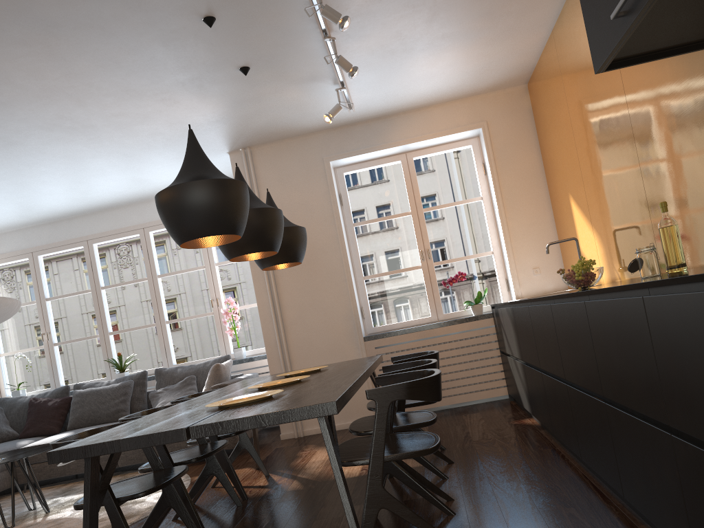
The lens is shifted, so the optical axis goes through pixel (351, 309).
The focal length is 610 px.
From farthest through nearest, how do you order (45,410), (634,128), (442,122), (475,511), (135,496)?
(45,410)
(442,122)
(634,128)
(475,511)
(135,496)

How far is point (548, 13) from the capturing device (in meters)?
4.18

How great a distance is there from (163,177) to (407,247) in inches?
2005

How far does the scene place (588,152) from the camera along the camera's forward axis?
4.18 m

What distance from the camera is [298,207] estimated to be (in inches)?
226

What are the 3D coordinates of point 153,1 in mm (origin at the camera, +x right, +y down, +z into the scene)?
(-1039, -1614, 3185)

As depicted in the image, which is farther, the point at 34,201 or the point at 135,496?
the point at 34,201

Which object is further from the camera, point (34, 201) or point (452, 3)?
point (34, 201)

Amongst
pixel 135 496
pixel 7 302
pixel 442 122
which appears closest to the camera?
pixel 135 496

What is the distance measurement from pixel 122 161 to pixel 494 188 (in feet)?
11.1

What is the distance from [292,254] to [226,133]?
6.30 feet

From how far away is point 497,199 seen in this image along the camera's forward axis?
5.53m

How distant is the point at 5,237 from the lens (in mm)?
7108

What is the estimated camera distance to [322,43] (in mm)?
4000

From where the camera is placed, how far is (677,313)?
1.54m

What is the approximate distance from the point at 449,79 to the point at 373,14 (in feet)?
4.80

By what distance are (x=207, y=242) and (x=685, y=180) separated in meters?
2.27

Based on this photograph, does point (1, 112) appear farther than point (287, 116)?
No

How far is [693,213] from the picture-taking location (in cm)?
285

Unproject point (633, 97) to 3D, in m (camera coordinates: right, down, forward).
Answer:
(1.51, -1.14, 3.27)

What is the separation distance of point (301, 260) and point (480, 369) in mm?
2279

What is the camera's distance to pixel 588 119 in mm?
4066

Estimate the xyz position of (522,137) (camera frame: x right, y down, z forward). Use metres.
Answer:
(1.54, -1.56, 5.52)
